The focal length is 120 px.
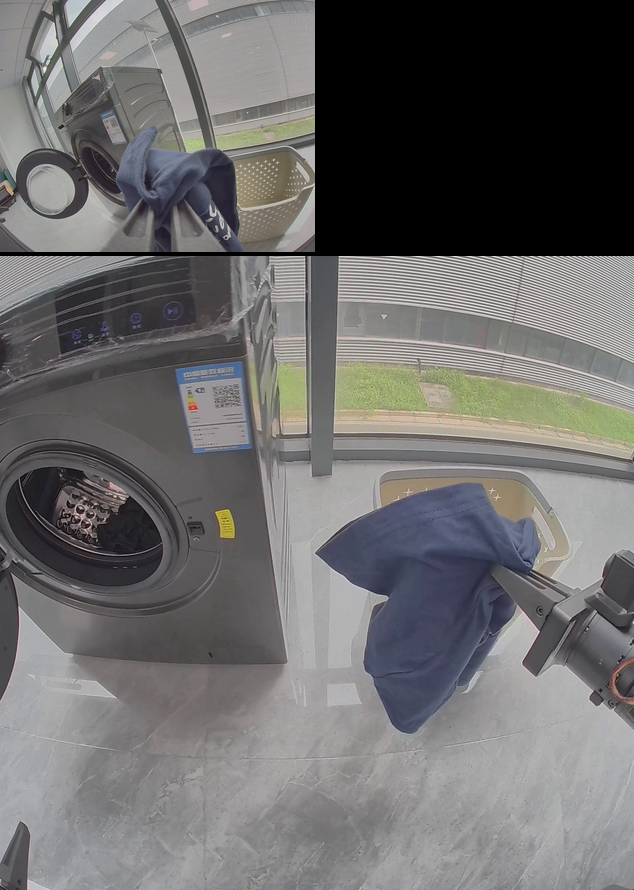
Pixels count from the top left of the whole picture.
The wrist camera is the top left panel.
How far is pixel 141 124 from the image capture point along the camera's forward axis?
1.354 ft

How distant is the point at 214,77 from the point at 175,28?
17.55 inches

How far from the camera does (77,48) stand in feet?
4.490

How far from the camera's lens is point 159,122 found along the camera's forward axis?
0.514 meters

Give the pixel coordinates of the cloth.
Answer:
(178,176)

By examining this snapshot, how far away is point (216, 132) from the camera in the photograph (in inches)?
38.37

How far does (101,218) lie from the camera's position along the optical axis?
0.768 metres

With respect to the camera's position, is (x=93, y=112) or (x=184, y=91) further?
(x=184, y=91)

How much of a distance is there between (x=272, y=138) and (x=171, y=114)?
36.23 inches

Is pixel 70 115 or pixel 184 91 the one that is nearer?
pixel 70 115

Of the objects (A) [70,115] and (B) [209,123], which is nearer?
(A) [70,115]

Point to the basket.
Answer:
[276,190]

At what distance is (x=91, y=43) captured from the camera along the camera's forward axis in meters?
1.245

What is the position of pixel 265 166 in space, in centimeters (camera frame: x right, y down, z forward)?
(49.3, 18.6, 42.5)

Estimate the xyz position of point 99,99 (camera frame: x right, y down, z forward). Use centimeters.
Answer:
(-16.7, -7.6, 32.7)

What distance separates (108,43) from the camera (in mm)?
1137

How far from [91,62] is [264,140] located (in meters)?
2.033

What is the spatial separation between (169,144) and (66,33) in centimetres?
217.4

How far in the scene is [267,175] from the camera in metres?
0.428
